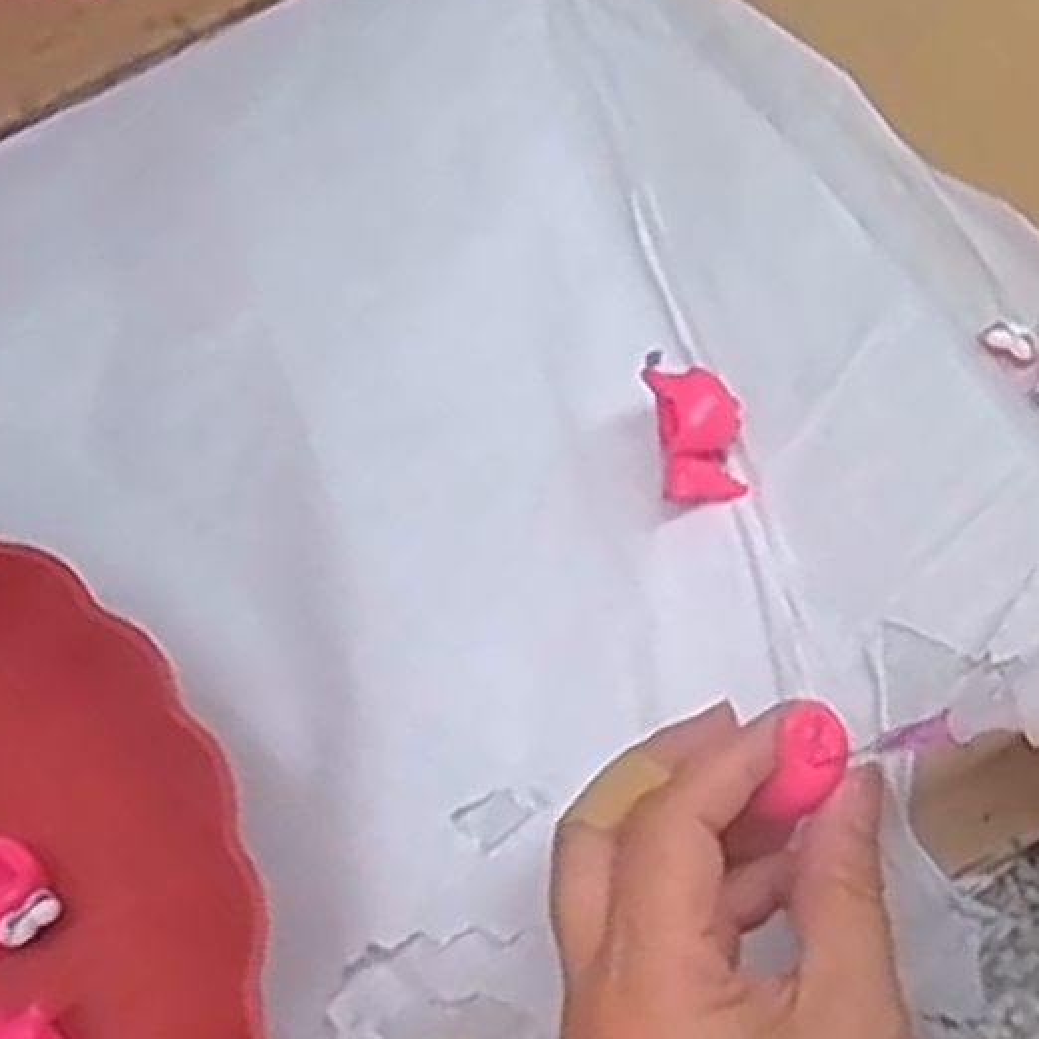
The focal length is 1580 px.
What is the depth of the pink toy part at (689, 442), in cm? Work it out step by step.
Endpoints: (687, 366), (712, 503)
Actual size ≈ 3.5 cm
Size in the image = √((712 − 687)² + (503 − 366)²) = 139 px
Distance from the camera = focal length × actual size ÷ size in the image = 1580 × 3.5 ÷ 139 = 39.8 cm
